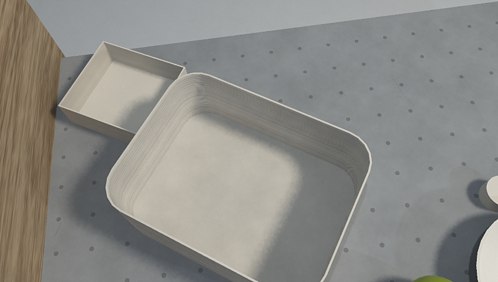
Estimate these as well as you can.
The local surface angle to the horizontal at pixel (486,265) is 44 deg.
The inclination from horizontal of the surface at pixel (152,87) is 0 deg.
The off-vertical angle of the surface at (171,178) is 90 deg.
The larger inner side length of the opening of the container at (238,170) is 9 inches.
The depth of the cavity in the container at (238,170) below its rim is 4 inches.
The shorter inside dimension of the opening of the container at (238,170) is 7 inches.
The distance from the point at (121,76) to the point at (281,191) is 11 inches.
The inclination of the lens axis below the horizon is 63 deg.
